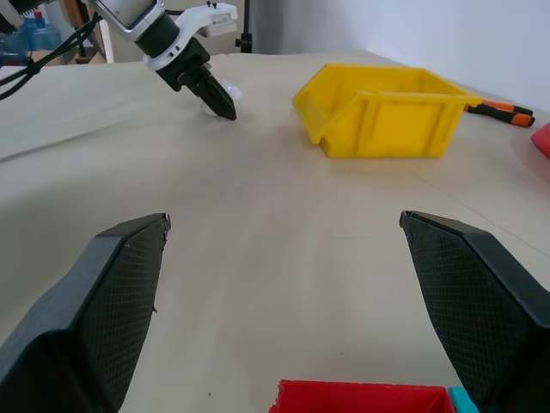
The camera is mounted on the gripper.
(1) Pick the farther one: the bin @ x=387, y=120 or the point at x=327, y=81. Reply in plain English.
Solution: the point at x=327, y=81
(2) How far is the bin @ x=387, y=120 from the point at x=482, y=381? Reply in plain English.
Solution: Straight line: 33.4 cm.
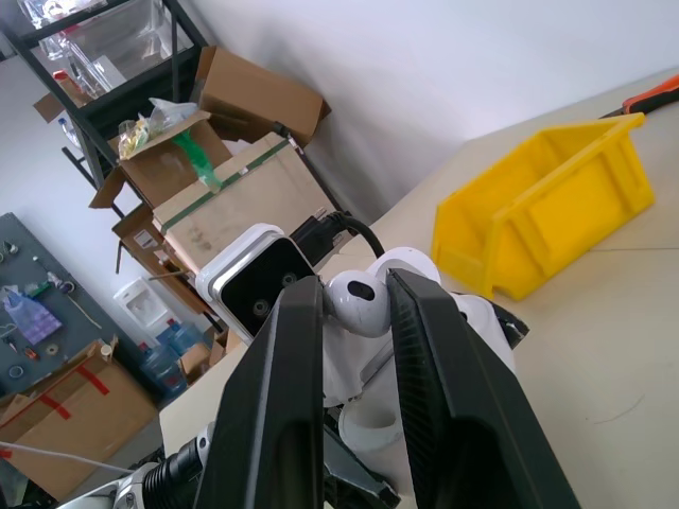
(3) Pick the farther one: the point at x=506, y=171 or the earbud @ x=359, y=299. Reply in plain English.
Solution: the point at x=506, y=171
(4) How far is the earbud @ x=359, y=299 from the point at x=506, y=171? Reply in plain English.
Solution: Straight line: 40.7 cm.
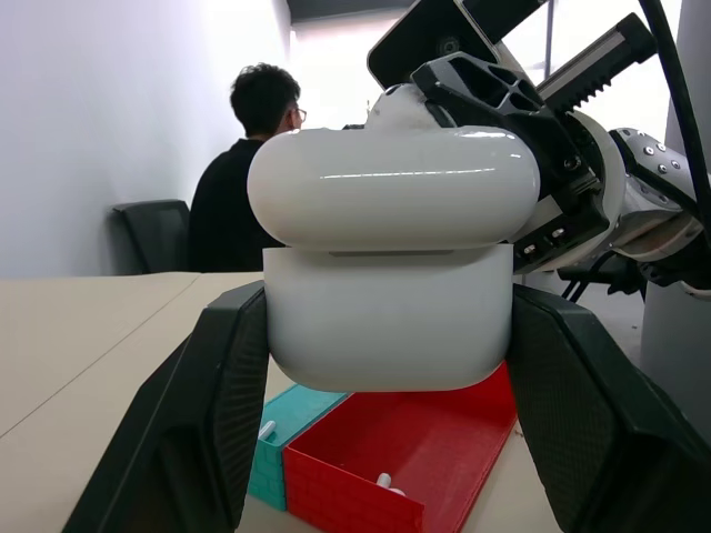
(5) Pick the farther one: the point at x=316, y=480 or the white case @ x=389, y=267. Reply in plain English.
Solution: the point at x=316, y=480
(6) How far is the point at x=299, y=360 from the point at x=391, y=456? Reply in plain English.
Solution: Straight line: 19.9 cm.
